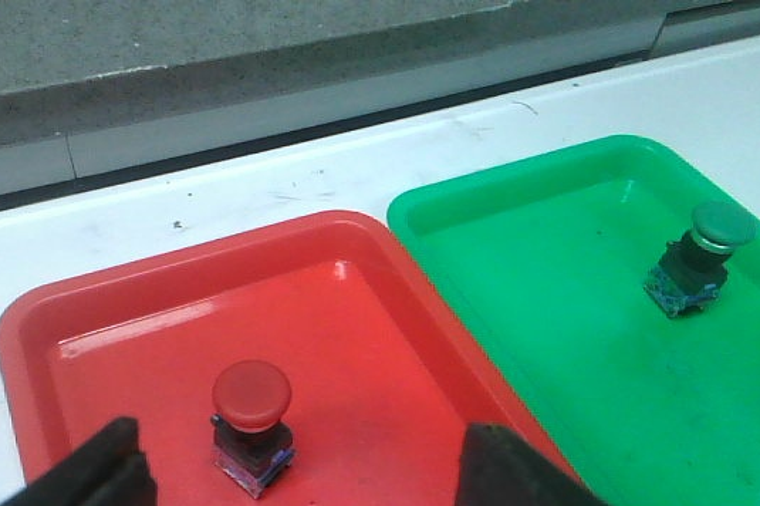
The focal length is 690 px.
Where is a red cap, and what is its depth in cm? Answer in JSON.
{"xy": [250, 394], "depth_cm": 33.3}
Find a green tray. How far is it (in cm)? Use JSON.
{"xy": [537, 248], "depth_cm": 52.6}
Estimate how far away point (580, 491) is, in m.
0.089
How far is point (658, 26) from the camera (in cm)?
70.4
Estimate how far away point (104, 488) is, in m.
0.090
